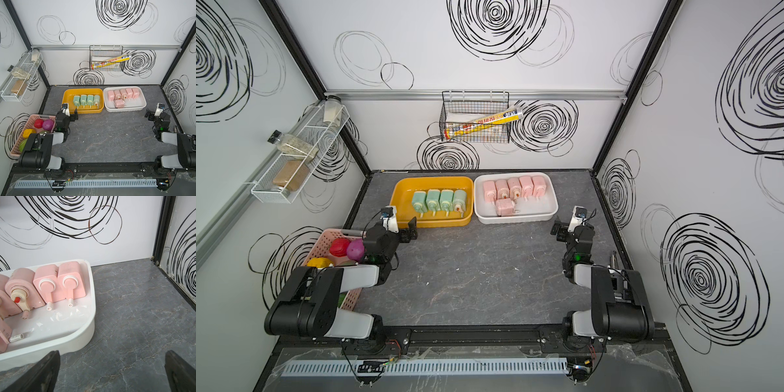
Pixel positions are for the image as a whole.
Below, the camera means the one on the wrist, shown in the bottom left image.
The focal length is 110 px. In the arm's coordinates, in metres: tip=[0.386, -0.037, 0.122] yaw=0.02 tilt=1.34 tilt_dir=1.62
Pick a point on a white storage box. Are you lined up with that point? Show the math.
White storage box: at (77, 336)
Spot straight below the gripper: (119, 389)
Error right in the picture ≈ -0.055 m
Error up in the picture ≈ 0.042 m
Picture right, in the arm's axes = (cos(yaw), sin(yaw)) = (cos(0.02), sin(0.02)) = (1.000, 0.020)
Picture up, in the arm's axes = (-sin(yaw), cos(yaw)) = (-0.020, 1.000)
Move = error right × picture right + error up × picture up = -0.055 × (1.000, 0.020) + 0.042 × (-0.020, 1.000) = (-0.056, 0.041) m
Goal = tip + move = (0.386, -0.037) + (-0.056, 0.041) = (0.330, 0.004) m
Length of the move = √((-0.056)² + 0.041²) = 0.069 m
Lined up (within 0.02 m)? 0.069 ≥ 0.02, so no
